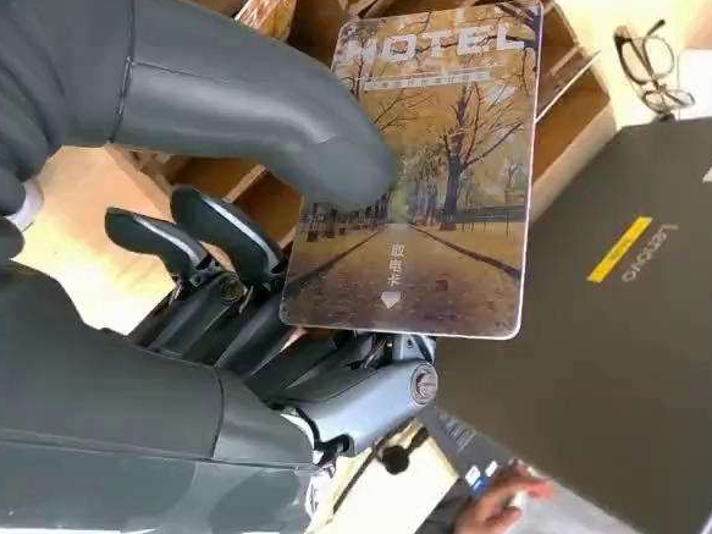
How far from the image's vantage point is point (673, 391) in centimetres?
27.4

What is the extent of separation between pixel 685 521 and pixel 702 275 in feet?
0.53

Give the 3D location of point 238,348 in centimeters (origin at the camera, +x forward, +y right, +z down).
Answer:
(14.3, -3.1, 2.2)

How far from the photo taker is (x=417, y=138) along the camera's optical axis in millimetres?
125

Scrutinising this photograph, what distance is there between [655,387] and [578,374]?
4.8 cm

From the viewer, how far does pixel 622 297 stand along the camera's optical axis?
1.141 feet

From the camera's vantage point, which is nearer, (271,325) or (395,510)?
(271,325)

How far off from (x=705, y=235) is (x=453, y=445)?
291mm

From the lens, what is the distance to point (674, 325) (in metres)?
0.31

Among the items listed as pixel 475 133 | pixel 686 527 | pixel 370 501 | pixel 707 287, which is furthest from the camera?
pixel 370 501

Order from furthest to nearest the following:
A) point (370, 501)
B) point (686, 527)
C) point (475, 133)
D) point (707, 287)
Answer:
point (370, 501) > point (707, 287) > point (686, 527) > point (475, 133)

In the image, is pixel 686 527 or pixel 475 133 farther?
pixel 686 527

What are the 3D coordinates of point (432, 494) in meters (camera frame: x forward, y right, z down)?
(0.538, 0.080, 0.234)

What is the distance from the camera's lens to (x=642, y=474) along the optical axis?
25.3 centimetres

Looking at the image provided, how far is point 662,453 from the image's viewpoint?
0.833 ft

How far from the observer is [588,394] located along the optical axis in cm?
30.6

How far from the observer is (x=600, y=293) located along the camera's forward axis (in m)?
0.36

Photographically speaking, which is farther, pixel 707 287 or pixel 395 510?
pixel 395 510

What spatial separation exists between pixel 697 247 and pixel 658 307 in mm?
57

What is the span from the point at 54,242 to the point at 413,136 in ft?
0.73

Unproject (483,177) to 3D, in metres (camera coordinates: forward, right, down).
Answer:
(0.116, 0.028, -0.020)

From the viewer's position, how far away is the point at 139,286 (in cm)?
30.6

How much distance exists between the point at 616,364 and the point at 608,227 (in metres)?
0.14
